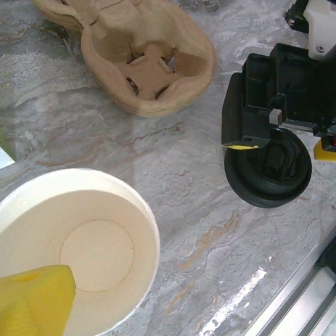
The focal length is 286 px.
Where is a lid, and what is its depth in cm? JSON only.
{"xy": [251, 183], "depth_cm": 27.8}
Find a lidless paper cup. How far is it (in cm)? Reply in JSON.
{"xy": [58, 254], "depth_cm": 23.7}
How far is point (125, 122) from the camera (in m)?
0.29
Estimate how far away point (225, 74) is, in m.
0.34
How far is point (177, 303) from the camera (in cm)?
25.2
